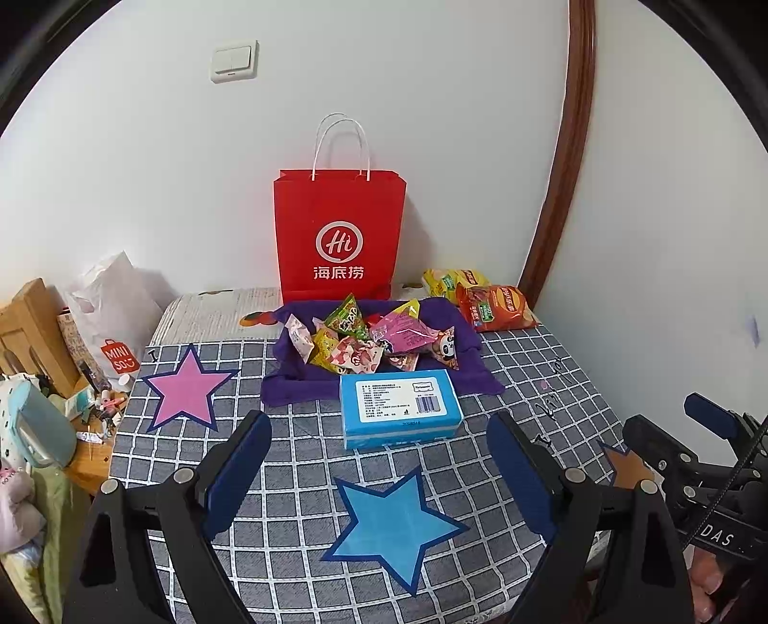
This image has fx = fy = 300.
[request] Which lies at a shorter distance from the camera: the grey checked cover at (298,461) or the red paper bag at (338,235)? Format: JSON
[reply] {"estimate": "grey checked cover"}
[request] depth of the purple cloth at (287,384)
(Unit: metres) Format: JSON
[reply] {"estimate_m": 0.403}
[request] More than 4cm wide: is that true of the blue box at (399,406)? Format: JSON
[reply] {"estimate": true}
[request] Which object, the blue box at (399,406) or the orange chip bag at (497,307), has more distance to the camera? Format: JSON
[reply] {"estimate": "orange chip bag"}
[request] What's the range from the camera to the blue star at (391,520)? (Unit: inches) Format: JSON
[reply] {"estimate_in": 11.8}
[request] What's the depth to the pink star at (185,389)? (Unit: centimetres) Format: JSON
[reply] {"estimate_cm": 40.3}
